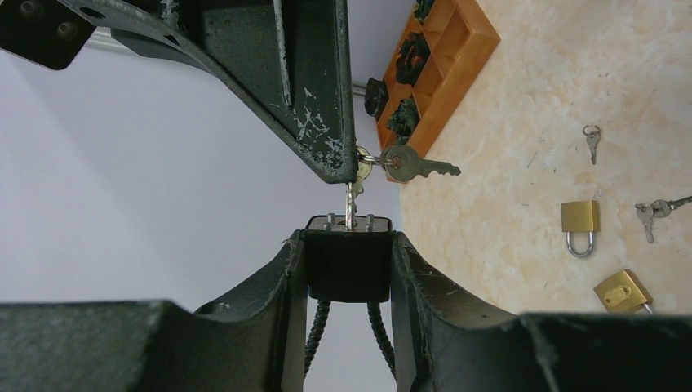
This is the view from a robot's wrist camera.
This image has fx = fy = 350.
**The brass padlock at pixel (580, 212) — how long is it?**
6 centimeters.

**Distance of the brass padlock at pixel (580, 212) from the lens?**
36 centimeters.

